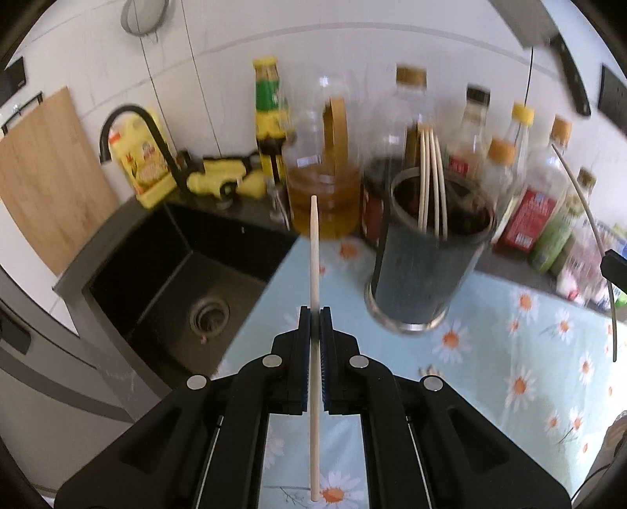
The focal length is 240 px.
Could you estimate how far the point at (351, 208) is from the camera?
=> ~35.2 cm
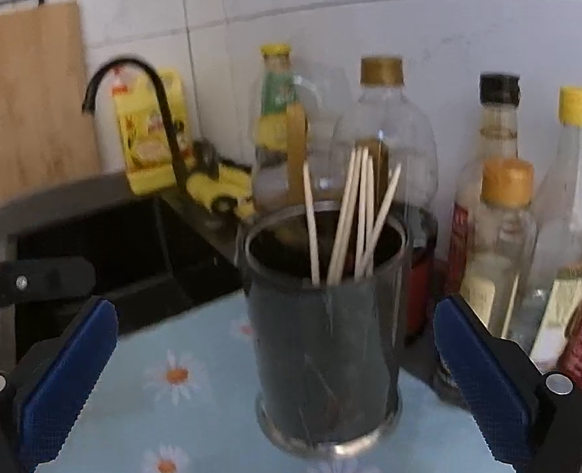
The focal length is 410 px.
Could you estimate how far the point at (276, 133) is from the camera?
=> ~48.9 cm
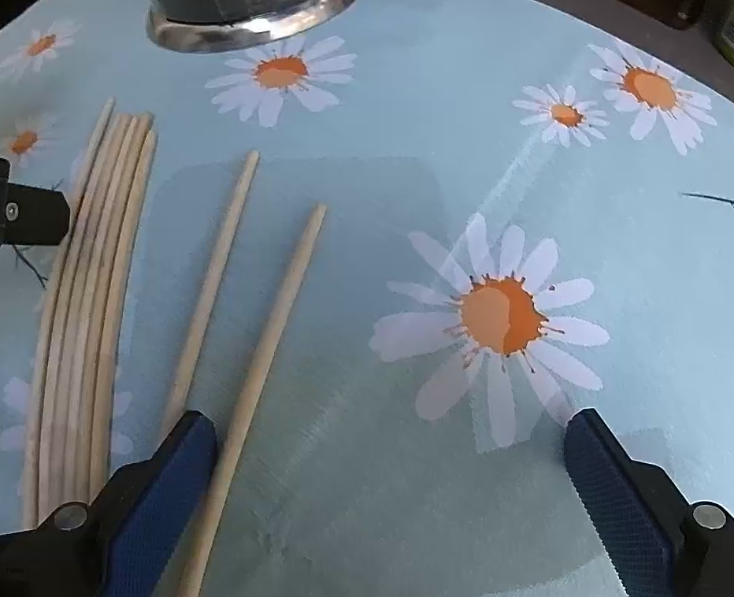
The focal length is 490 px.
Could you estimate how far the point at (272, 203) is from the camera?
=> ~15.3 cm
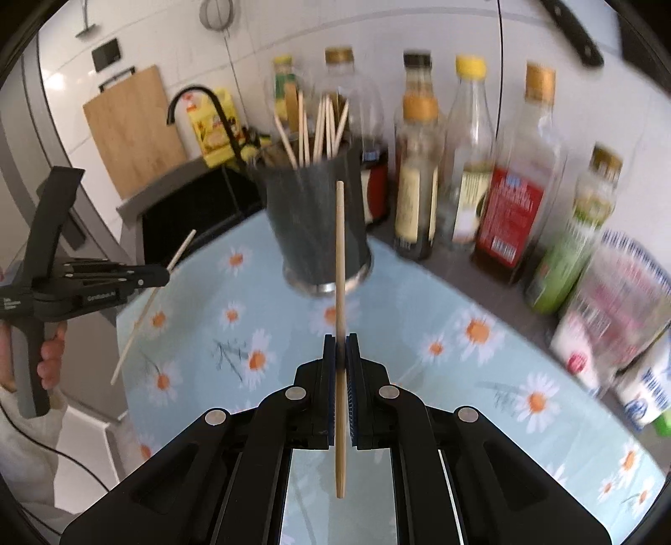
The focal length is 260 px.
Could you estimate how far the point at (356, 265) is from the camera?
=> ~30.0 cm
